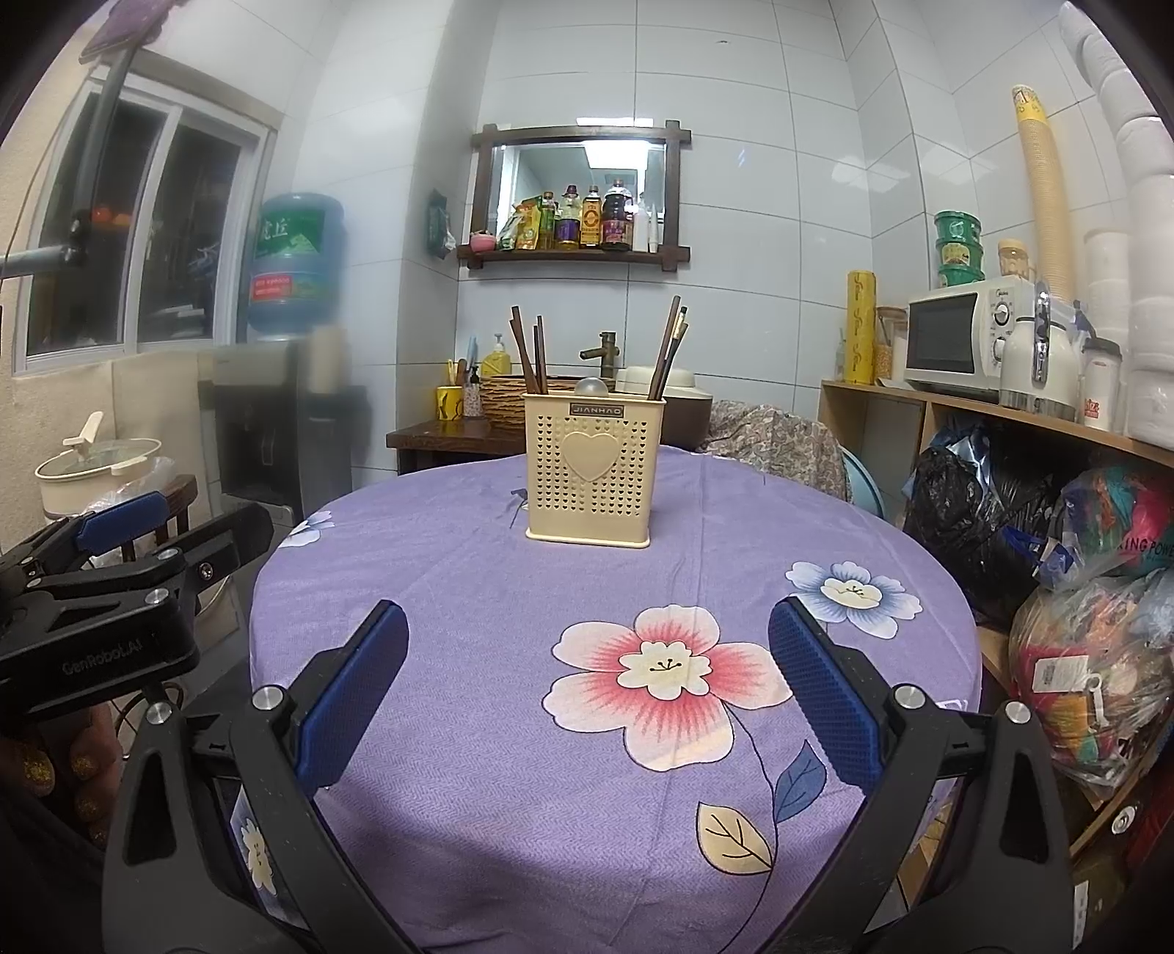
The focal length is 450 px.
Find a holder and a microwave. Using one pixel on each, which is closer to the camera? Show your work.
Holder: pixel (588, 448), depth: about 44.8 cm
Microwave: pixel (960, 326), depth: about 72.4 cm
Compare the depths: 44.8 < 72.4
Closer to the camera: holder
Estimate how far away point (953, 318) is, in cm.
74.8
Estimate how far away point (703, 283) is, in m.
1.372
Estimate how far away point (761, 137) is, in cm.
120.3
